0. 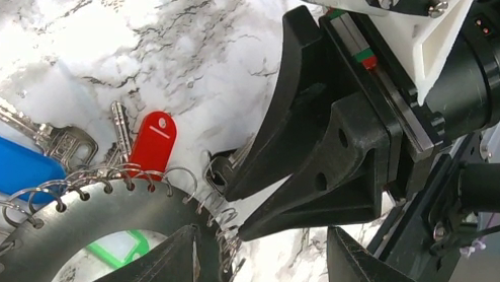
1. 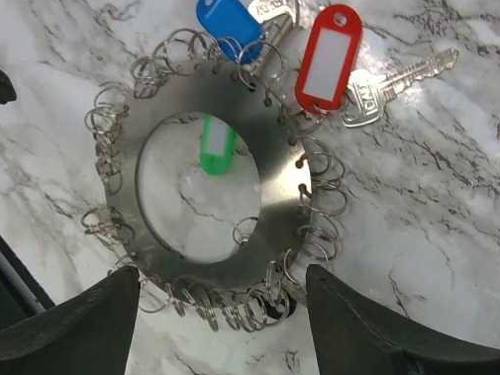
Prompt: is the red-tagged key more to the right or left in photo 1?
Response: right

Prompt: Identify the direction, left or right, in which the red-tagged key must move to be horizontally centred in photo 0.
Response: right

